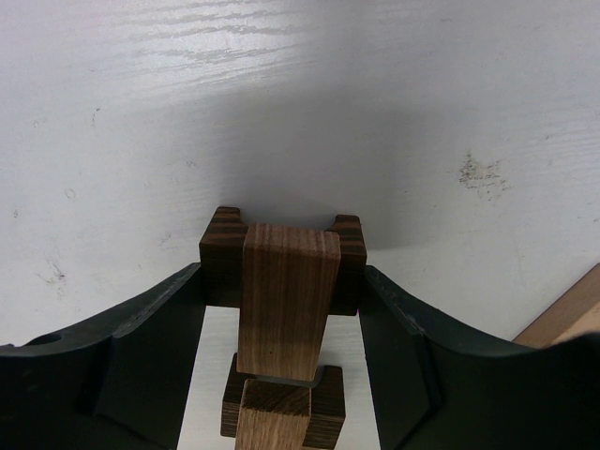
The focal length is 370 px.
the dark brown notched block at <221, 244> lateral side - left
